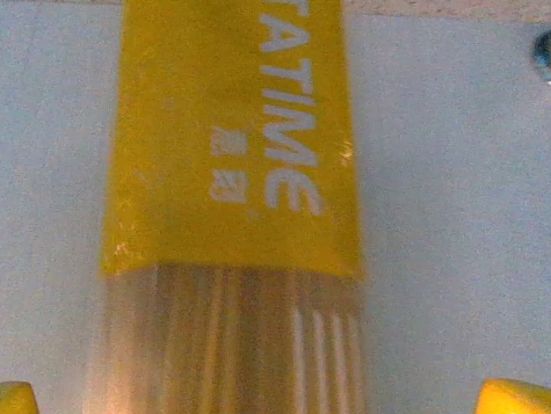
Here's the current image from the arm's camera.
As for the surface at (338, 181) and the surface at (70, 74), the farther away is the surface at (70, 74).
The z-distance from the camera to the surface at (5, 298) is 13.3 centimetres.
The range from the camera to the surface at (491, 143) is 17.2 centimetres.
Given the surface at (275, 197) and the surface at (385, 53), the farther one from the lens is the surface at (385, 53).
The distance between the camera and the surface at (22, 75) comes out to 16.4 centimetres.
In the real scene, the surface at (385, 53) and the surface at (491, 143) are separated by 5.2 centimetres, point to point.
